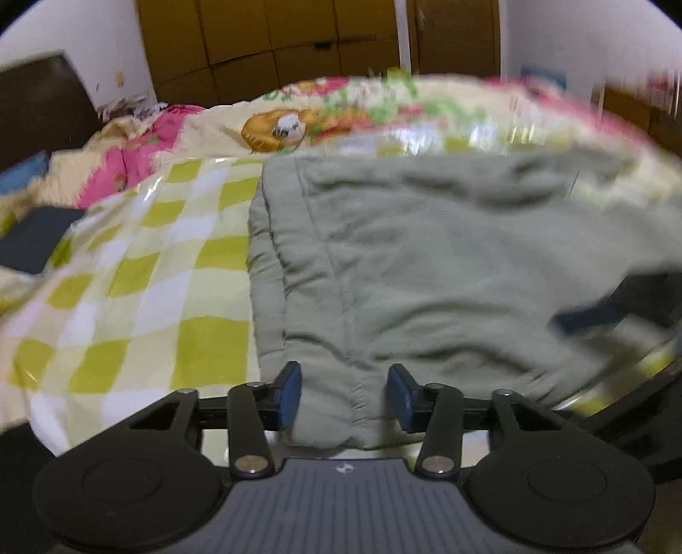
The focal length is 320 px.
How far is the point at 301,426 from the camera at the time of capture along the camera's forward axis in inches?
5.57

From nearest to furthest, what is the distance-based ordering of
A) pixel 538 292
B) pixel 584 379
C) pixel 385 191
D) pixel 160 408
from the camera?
pixel 160 408, pixel 584 379, pixel 538 292, pixel 385 191

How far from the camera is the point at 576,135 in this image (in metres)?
0.454

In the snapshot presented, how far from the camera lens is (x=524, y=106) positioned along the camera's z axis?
595 mm

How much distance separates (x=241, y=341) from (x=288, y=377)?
0.302ft

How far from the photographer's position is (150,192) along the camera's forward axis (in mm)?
355

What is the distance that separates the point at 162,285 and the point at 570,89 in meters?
2.740

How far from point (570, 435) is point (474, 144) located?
481mm

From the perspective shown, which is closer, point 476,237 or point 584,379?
point 584,379

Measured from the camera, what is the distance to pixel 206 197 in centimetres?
33.1

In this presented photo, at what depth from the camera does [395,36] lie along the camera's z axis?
1.553 meters

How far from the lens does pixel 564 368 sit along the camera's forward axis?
0.146 m

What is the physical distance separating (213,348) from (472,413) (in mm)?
165

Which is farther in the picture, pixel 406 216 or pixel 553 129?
pixel 553 129

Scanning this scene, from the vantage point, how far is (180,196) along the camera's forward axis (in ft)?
1.101

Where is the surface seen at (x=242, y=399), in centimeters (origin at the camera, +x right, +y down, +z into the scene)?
(-3.1, 3.3, 9.0)

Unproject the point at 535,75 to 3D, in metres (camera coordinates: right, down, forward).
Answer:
(1.646, -1.862, 1.819)

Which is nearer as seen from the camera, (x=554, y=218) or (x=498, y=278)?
(x=498, y=278)

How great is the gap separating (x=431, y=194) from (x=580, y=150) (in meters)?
0.312

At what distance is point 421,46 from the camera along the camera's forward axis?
1.994 m

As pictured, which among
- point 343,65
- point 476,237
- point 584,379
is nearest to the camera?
point 584,379

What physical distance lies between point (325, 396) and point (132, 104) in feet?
4.937

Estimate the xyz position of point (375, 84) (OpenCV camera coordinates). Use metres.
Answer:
(0.099, -0.621, 0.781)
